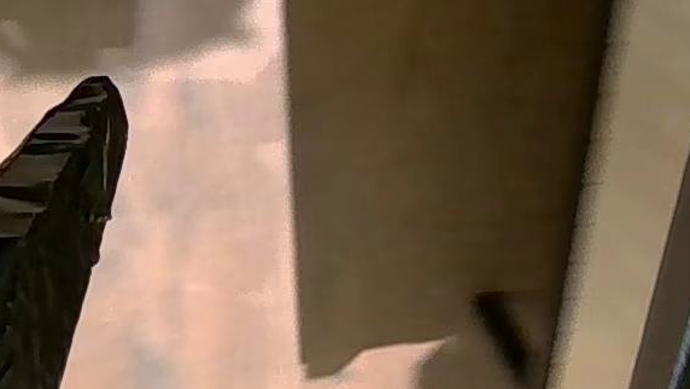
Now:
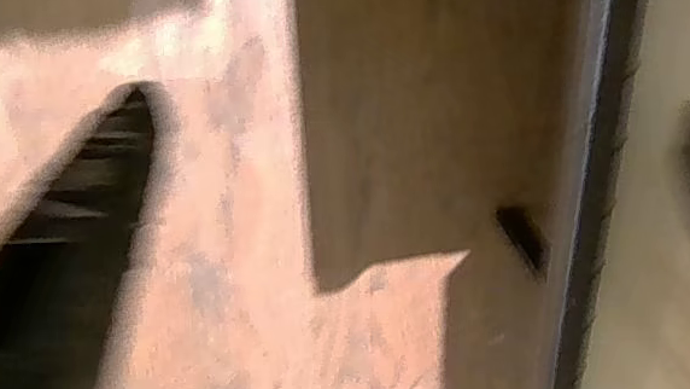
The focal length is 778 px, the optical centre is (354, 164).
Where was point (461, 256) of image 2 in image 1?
[435, 345]
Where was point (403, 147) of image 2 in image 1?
[373, 233]
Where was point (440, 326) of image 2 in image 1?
out of view
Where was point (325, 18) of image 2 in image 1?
[287, 96]
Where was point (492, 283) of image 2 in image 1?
[467, 372]
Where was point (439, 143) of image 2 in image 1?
[413, 228]
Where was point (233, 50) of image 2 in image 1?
[182, 128]
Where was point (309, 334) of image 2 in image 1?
out of view
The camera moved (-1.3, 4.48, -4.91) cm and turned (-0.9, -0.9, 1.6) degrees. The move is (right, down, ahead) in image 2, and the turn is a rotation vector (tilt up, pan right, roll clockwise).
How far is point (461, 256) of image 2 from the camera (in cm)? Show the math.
Match in image 1: (435, 345)
Lens distortion: small
With the camera's turn undone = (435, 345) rotated by (0.9, 0.9, -1.6) degrees = (452, 330)
Shift in y = 330 - 256 = 74 px
Pixels from centre = 330 - 164 = 166 px
Depth = (focal length * move down - pixels from centre * move ahead) / shift = (778 * 4.48 - 166 * (-4.91)) / 74 = (3485.44 - (-815.06)) / 74 = 4300.5 / 74 = 58.1 cm
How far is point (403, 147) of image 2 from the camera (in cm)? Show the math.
Match in image 1: (373, 233)
Lens distortion: small
With the camera's turn undone = (373, 233) rotated by (0.9, 0.9, -1.6) degrees = (387, 220)
Shift in y = 220 - 147 = 73 px
Pixels from centre = 220 - 164 = 56 px
Depth = (focal length * move down - pixels from centre * move ahead) / shift = (778 * 4.48 - 56 * (-4.91)) / 73 = (3485.44 - (-274.96)) / 73 = 3760.4 / 73 = 51.5 cm
